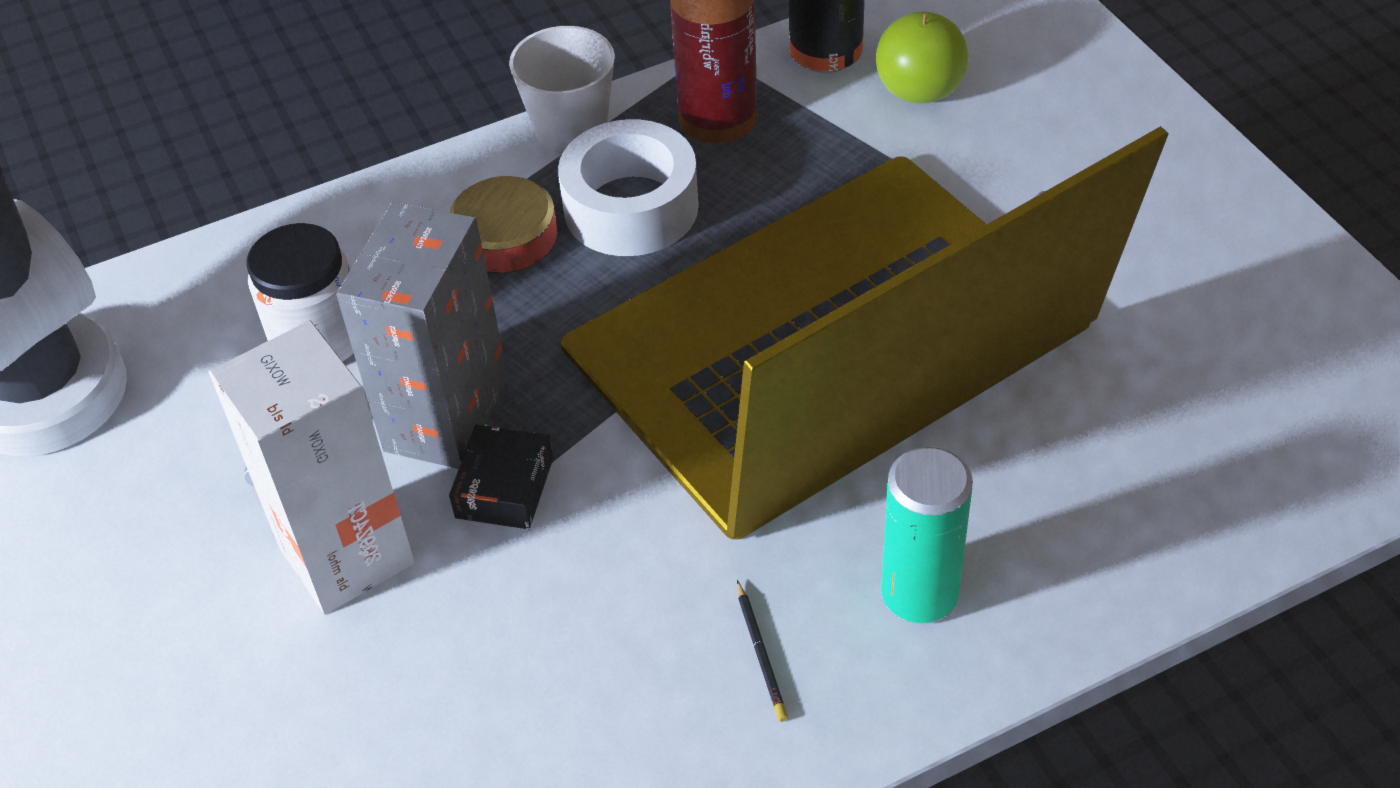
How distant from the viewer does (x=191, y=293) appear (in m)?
1.412

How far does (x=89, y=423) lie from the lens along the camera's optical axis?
130.9 cm

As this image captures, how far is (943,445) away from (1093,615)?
17.3 cm

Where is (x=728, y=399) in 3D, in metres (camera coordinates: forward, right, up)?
(1.300, 0.021, -0.004)

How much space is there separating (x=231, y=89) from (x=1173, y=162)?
1613 mm

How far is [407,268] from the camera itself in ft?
3.859

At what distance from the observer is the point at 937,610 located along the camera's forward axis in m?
1.167

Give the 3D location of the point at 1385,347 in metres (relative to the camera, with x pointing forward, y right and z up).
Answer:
(1.320, 0.520, 0.035)

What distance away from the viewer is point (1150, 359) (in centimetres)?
132.3

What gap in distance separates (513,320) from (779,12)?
1423mm

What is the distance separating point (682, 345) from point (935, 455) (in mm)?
293

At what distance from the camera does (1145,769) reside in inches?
72.13

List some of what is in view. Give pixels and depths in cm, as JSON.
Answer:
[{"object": "box", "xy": [501, 476], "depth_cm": 124.0}, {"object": "can", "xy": [925, 534], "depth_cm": 109.7}]

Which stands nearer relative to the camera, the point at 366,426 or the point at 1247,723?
the point at 366,426

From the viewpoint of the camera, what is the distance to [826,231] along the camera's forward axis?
55.44 inches

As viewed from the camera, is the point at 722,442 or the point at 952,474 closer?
the point at 952,474

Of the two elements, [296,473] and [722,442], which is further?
[722,442]

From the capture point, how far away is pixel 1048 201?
3.695 feet
